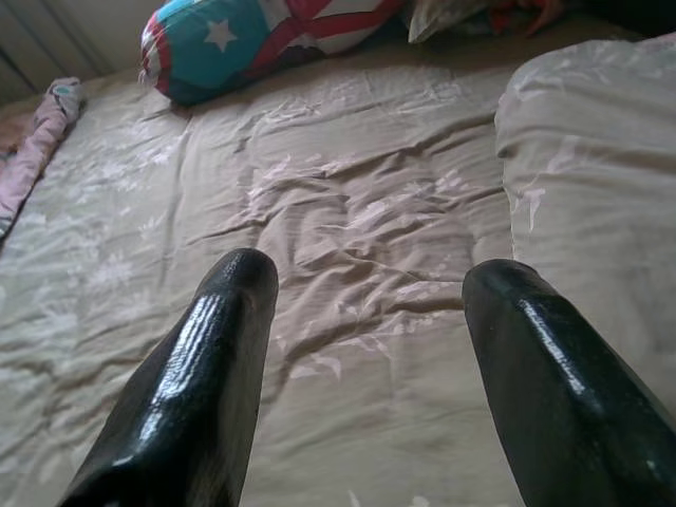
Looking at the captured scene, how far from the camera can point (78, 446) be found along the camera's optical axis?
0.46 metres

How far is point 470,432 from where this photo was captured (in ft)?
1.24

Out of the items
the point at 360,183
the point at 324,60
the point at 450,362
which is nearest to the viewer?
the point at 450,362

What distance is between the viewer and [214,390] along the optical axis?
0.198 feet

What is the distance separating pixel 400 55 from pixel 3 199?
876 mm

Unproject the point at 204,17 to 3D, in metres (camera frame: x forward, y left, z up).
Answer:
(0.913, 0.291, 0.510)

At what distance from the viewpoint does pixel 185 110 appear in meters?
1.01

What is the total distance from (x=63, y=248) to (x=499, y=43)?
0.93 meters

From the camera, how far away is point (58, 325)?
60.1 cm

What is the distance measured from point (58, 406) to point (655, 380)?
0.60 m

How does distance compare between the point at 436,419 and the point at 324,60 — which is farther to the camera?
the point at 324,60

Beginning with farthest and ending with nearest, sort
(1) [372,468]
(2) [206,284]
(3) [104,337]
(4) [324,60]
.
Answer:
(4) [324,60], (3) [104,337], (1) [372,468], (2) [206,284]

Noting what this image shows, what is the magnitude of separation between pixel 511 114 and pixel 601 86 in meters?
0.11

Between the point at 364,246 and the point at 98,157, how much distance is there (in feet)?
2.34

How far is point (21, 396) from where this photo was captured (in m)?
0.52

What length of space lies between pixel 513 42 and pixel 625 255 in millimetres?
692

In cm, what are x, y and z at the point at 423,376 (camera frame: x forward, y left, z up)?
(42.7, -8.6, -12.7)

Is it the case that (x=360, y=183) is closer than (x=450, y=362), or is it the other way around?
(x=450, y=362)

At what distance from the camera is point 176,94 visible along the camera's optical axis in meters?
1.00

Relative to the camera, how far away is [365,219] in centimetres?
61.4

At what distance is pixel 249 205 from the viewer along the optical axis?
2.302ft

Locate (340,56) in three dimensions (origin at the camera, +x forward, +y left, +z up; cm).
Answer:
(99.9, -0.6, 46.3)

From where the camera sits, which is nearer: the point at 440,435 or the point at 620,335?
the point at 620,335
